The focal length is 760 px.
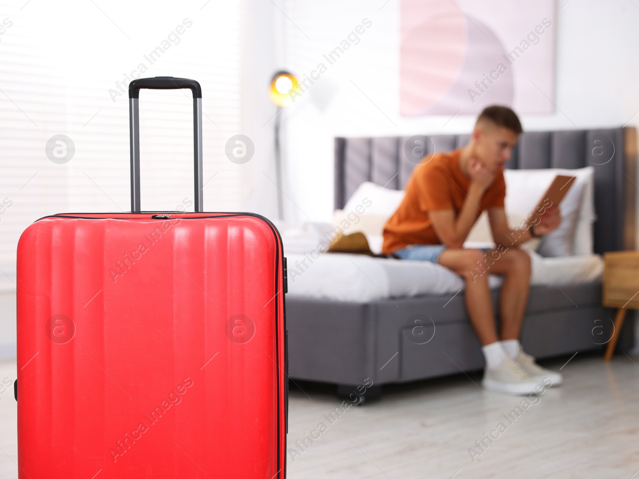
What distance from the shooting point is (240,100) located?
4.88 metres

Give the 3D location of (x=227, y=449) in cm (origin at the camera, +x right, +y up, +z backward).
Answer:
(-16, -36, -131)

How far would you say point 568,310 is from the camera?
3389 mm

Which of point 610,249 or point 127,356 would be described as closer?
point 127,356

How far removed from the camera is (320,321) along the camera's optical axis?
263cm

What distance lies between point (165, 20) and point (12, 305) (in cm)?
182

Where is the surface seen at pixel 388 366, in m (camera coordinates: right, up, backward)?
(0.24, -0.44, -2.61)

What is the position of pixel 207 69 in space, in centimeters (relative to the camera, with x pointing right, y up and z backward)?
(-69, 104, -467)

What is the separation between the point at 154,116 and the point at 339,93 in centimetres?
115

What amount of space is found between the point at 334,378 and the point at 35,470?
1.36m

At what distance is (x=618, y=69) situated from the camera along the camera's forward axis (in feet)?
12.3

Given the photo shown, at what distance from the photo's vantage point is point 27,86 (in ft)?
12.4

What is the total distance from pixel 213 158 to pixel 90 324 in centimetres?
341

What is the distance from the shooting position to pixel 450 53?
14.1ft

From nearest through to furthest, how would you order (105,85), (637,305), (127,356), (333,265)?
1. (127,356)
2. (333,265)
3. (637,305)
4. (105,85)

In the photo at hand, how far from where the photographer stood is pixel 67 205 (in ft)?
12.9

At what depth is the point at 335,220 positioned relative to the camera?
411 cm

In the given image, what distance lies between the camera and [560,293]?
3335mm

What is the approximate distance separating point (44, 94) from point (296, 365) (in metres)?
2.09

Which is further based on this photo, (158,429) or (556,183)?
(556,183)

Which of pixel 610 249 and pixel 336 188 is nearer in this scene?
pixel 610 249

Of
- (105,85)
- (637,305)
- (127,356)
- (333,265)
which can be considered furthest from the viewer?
(105,85)

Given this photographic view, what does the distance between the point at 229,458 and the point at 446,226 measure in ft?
5.72
